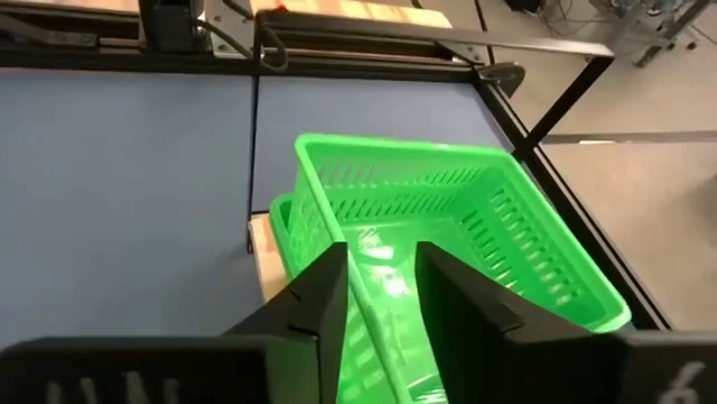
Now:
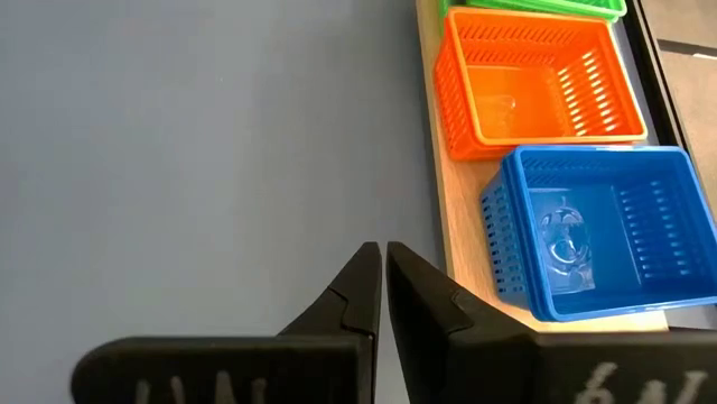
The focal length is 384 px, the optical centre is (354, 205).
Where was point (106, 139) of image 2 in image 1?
out of view
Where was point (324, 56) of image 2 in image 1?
out of view
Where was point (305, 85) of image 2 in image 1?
out of view
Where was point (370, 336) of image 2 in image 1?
on the gripper
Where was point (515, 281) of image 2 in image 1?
out of view
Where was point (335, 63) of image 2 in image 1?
out of view
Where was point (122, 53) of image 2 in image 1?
out of view
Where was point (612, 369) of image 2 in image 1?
on the gripper
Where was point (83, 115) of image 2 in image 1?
out of view
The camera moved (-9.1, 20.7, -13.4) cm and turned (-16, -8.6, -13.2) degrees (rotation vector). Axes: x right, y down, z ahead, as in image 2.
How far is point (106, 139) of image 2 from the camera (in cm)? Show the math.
Same point in image 1: out of view, so can't triangulate
Estimated depth ≈ 29.8 cm
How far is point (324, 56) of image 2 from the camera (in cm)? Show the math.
Same point in image 1: out of view, so can't triangulate
Estimated depth ≈ 36.9 cm
